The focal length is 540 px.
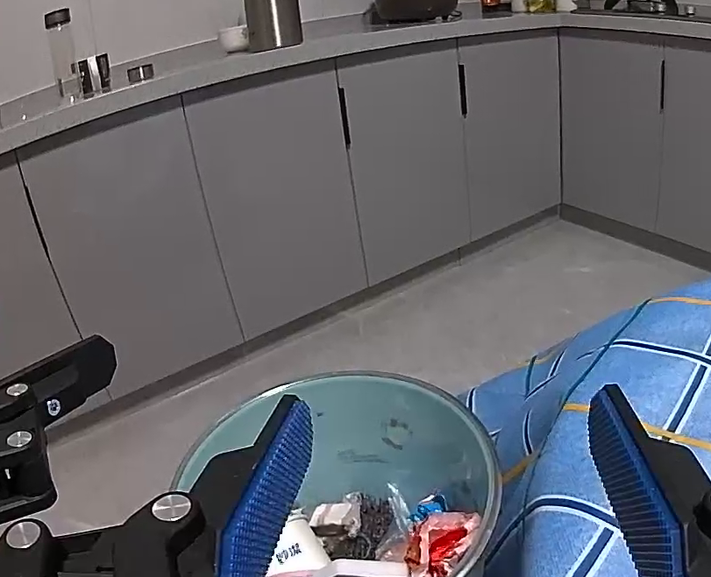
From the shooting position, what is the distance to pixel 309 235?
4.649 ft

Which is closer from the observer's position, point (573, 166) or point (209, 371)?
point (209, 371)

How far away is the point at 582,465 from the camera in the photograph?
27.8cm

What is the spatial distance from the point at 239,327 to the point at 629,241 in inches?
51.90

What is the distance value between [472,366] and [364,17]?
1.317m

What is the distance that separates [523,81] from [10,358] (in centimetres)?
167.2

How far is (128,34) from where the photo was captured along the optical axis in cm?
146.1

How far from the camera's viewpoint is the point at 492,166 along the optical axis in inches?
65.31

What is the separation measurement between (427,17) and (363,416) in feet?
4.957

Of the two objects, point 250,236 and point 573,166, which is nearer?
point 250,236

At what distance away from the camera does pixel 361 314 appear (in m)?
1.608

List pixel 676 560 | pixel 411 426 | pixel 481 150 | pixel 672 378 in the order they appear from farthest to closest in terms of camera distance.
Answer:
pixel 481 150 > pixel 411 426 > pixel 672 378 > pixel 676 560

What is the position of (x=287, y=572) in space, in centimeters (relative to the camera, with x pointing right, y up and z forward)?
(-5.5, -20.2, 35.0)

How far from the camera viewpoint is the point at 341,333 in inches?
60.87

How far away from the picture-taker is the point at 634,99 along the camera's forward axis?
4.730 feet

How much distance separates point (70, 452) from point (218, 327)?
53.6 cm

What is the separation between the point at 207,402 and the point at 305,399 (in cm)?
102.1

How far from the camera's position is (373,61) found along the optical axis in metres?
1.307

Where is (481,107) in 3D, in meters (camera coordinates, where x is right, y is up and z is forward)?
(0.372, 0.550, 1.542)

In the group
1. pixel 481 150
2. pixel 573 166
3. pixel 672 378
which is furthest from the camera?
pixel 573 166

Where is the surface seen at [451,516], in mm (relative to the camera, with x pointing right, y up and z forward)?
(53, -136, 299)

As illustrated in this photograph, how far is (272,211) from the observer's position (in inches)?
52.42

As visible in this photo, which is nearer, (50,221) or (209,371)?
(50,221)
